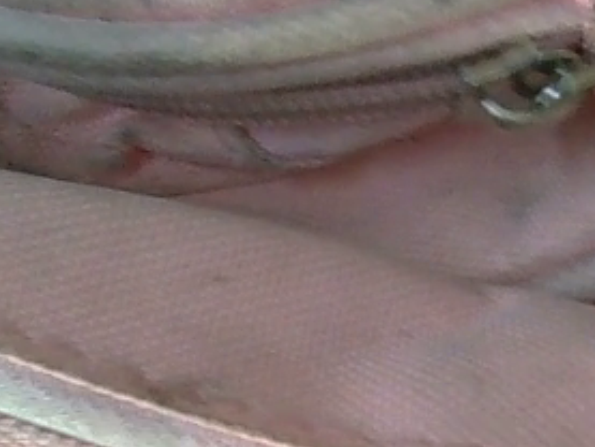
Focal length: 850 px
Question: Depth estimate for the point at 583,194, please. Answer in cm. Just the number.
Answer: 8.5

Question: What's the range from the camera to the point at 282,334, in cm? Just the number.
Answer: 7.2

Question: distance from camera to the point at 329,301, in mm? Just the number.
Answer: 74

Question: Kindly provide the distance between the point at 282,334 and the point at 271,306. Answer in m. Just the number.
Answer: 0.003

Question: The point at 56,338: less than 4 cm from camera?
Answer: No.

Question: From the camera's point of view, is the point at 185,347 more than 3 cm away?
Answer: Yes.

